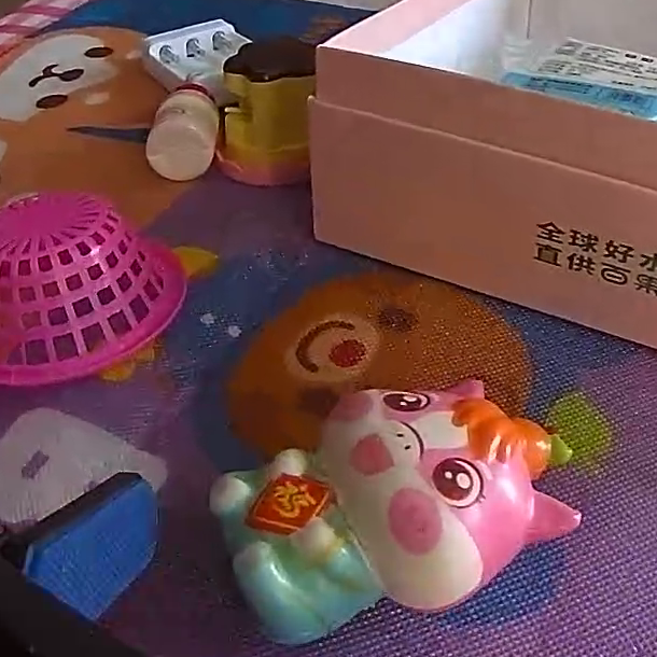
If I nudge the pink pig toy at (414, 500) closer to the white bottle at (186, 125), which way does it travel in the photo, right or left?
left
If the white bottle at (186, 125) and the pink pig toy got mixed up and traded places, where would the white bottle at (186, 125) sit relative to the pink pig toy afterward, right or left?
right
